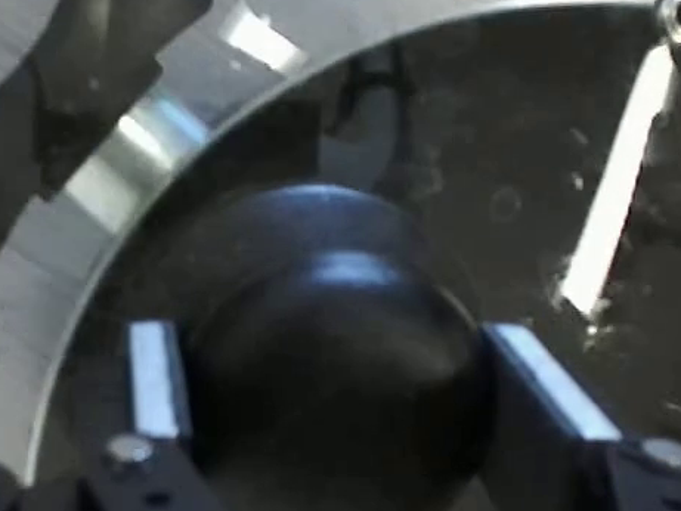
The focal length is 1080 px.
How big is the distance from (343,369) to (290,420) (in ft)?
0.034

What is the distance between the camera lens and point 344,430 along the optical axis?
6.14 inches

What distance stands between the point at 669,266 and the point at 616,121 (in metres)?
0.031

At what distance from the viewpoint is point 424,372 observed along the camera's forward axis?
158 millimetres

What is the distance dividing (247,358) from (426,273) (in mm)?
33

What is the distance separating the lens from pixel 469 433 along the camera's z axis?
162 millimetres

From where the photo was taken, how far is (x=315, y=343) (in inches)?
6.06

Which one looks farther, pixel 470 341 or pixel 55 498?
pixel 470 341

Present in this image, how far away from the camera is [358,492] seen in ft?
0.519

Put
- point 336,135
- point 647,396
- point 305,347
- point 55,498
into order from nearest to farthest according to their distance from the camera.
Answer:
point 55,498 → point 305,347 → point 336,135 → point 647,396

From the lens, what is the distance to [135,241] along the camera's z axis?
0.198 m

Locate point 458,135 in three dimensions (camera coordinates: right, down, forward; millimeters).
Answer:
(21, -22, 211)

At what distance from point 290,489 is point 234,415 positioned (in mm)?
14

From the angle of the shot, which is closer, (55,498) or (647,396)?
(55,498)

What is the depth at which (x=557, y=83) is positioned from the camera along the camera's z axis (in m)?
0.215

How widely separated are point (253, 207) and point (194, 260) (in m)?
0.013

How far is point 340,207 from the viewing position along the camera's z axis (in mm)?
176

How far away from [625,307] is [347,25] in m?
0.158

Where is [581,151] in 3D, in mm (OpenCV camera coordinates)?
(44, -20, 218)

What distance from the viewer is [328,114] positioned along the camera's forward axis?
0.205m

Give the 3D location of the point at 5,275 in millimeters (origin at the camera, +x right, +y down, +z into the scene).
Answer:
(-109, 6, 341)

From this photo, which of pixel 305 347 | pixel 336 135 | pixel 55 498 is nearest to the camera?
pixel 55 498
